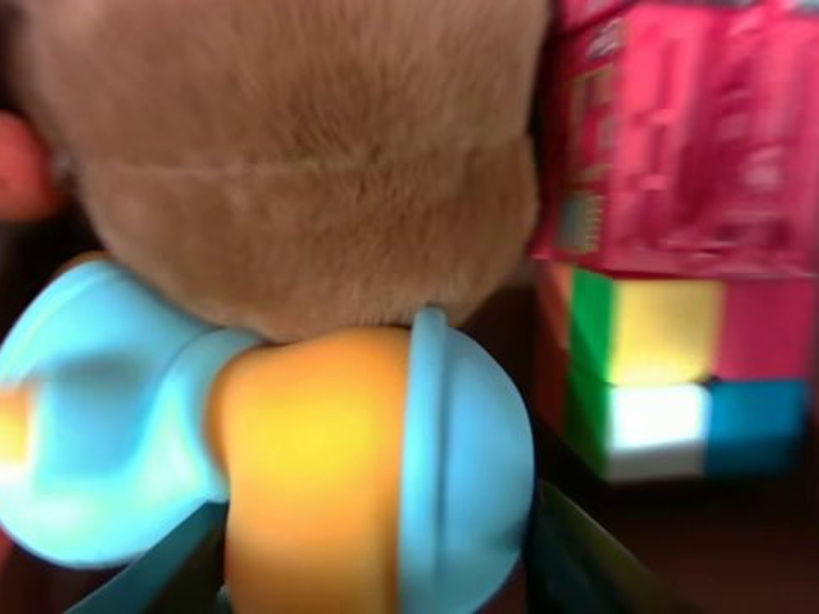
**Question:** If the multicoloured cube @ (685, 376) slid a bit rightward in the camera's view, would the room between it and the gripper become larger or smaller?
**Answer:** larger

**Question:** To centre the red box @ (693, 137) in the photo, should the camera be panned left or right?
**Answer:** right

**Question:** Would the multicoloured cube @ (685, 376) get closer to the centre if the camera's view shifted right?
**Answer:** yes

